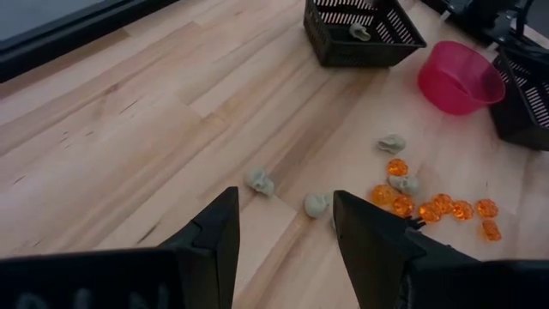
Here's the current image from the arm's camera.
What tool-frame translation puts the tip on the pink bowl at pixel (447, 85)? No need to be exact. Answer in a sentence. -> Head 9 in to the right, 1 in up and 12 in forward.
